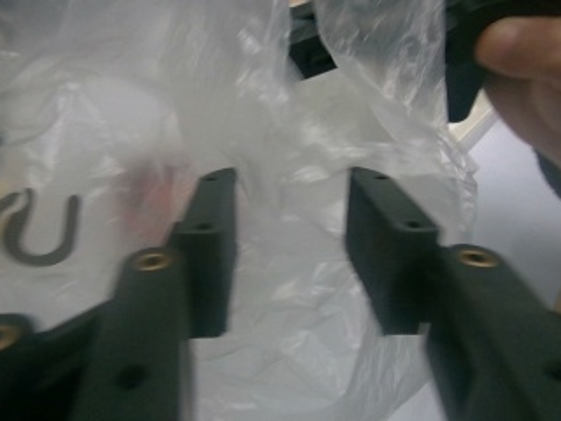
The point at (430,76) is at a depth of 15.6 cm.
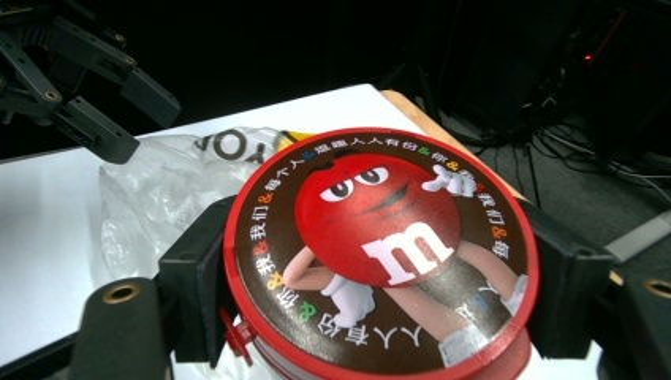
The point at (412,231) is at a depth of 6.7 cm.
